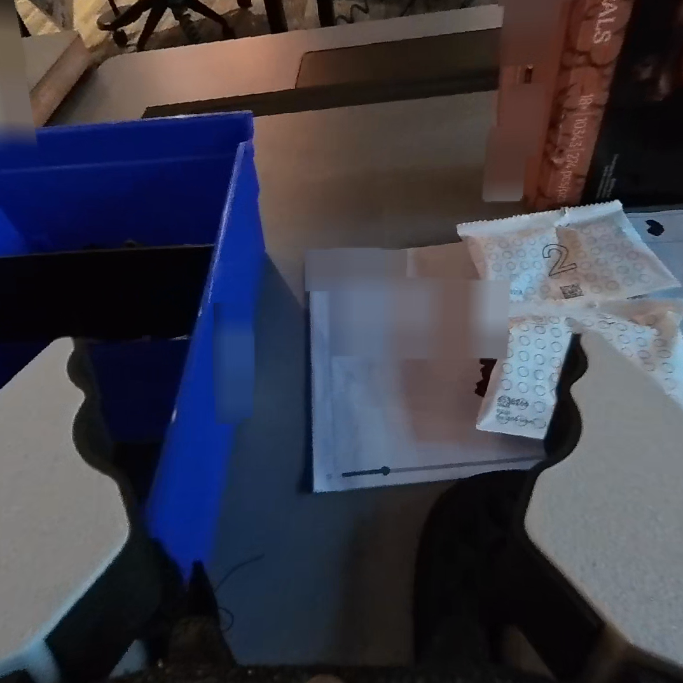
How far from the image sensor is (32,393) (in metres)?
0.097

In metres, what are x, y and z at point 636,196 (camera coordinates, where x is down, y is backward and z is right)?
(-0.099, -0.361, 0.201)

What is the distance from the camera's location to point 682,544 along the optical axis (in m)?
0.070

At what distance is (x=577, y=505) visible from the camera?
0.247ft

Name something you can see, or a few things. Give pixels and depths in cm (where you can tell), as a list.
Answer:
- grey table (378, 570): 23.9 cm
- blue bin (206, 371)
- open white booklet (378, 437): 28.1 cm

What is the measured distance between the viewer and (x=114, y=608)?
6.6cm

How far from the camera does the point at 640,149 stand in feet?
1.098

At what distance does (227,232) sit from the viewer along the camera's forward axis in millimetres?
252

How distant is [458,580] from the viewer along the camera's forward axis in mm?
217

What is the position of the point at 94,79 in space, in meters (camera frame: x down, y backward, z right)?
(-0.324, -0.636, -0.311)

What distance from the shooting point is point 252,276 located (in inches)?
12.68
